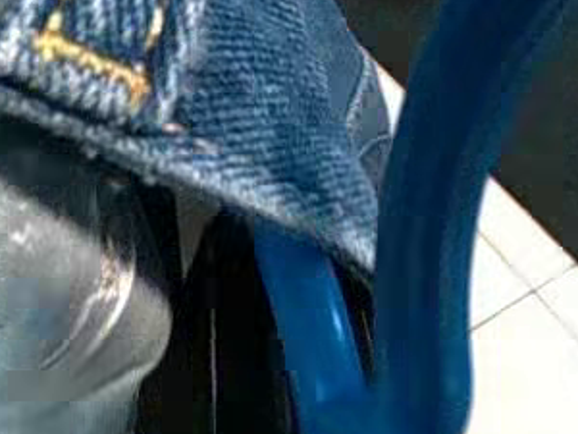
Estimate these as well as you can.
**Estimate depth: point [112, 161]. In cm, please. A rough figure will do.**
6 cm

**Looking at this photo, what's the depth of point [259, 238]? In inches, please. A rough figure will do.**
3 in

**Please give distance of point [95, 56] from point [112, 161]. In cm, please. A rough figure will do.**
1 cm

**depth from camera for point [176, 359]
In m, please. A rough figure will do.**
0.07 m

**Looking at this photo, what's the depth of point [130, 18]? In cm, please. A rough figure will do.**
6 cm

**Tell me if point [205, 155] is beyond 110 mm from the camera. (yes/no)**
no

